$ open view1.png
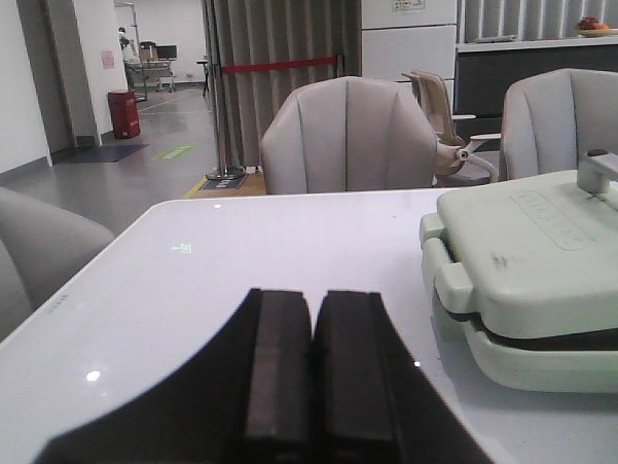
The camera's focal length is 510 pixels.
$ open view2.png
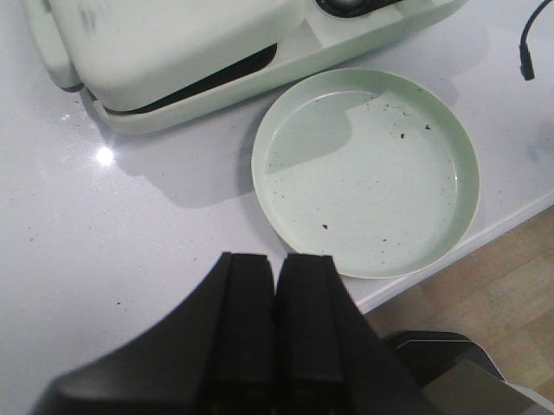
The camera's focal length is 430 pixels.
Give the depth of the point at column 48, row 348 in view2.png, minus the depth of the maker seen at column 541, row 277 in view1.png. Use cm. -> -5
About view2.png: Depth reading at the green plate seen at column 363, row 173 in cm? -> 37
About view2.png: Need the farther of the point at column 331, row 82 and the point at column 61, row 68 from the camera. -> point at column 331, row 82
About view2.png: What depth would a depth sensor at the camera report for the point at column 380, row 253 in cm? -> 34
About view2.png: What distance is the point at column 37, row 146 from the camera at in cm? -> 36
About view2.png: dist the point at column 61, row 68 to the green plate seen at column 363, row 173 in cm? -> 24
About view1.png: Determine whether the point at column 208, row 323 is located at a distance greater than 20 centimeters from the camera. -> Yep
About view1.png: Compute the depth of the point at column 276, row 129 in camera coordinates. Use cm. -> 143
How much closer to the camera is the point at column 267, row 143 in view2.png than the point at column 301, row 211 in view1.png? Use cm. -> 50
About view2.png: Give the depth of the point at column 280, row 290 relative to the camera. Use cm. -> 10
